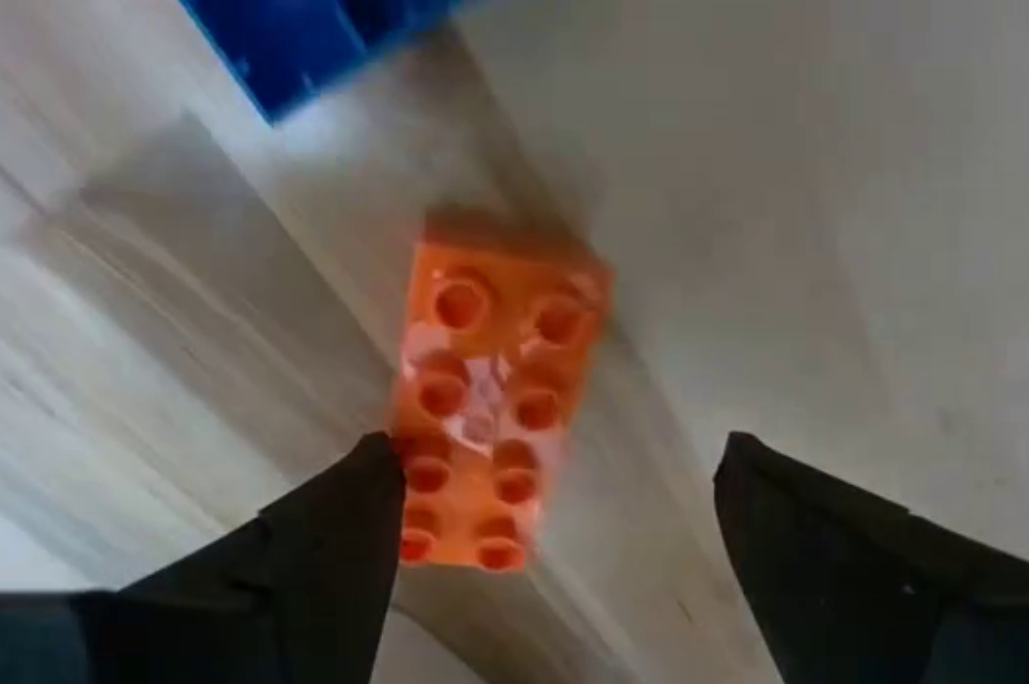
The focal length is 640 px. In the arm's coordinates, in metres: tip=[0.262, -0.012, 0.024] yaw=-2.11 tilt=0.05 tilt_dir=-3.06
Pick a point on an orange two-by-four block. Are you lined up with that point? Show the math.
Orange two-by-four block: pixel (484, 399)
Where the gripper would land: (555, 459)
Error right in the image ≈ -0.012 m
Error up in the image ≈ 0.012 m
Image right, in the arm's axes = (cos(yaw), sin(yaw)) = (cos(-2.11), sin(-2.11)) = (-0.513, -0.858)
Image up, in the arm's axes = (-sin(yaw), cos(yaw)) = (0.858, -0.513)
Move = error right × image right + error up × image up = -0.012 × (-0.513, -0.858) + 0.012 × (0.858, -0.513) = (0.016, 0.004) m
Goal = tip + move = (0.262, -0.012) + (0.016, 0.004) = (0.278, -0.008) m
Distance to move = √(0.016² + 0.004²) = 0.016 m
Lined up (within 0.02 m)? 0.016 < 0.02, so yes
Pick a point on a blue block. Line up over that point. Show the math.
Blue block: pixel (308, 45)
Where the gripper would land: (555, 459)
Error right in the image ≈ -0.033 m
Error up in the image ≈ 0.065 m
Image right, in the arm's axes = (cos(yaw), sin(yaw)) = (cos(-2.11), sin(-2.11)) = (-0.513, -0.858)
Image up, in the arm's axes = (-sin(yaw), cos(yaw)) = (0.858, -0.513)
Move = error right × image right + error up × image up = -0.033 × (-0.513, -0.858) + 0.065 × (0.858, -0.513) = (0.073, -0.005) m
Goal = tip + move = (0.262, -0.012) + (0.073, -0.005) = (0.335, -0.017) m
Distance to move = √(0.073² + (-0.005)²) = 0.073 m
Lined up before the move (within 0.02 m)? 0.073 ≥ 0.02, so no
